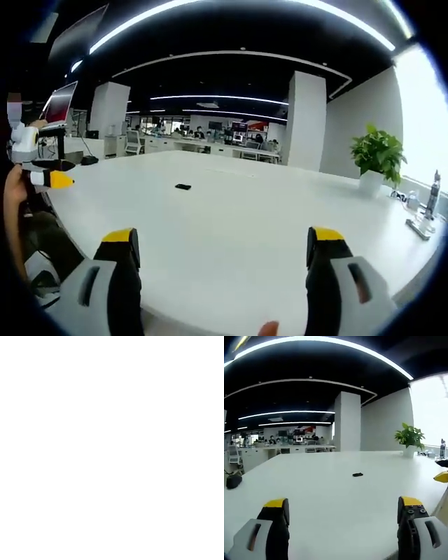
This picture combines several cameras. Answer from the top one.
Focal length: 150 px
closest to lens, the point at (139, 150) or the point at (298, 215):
the point at (298, 215)
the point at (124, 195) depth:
0.29 meters
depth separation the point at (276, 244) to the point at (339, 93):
2.33 meters
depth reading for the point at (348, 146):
2.29 meters
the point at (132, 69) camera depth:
2.87 meters
